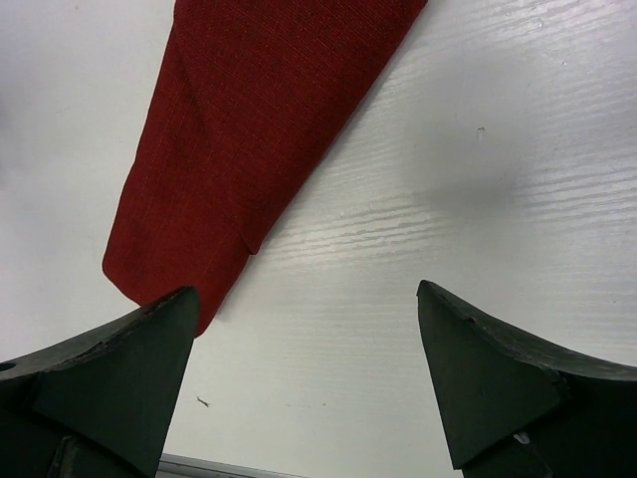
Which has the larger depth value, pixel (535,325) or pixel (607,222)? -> That's pixel (535,325).
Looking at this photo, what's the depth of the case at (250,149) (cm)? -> 18.3 cm, roughly.
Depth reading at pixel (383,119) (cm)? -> 18.3 cm, roughly.
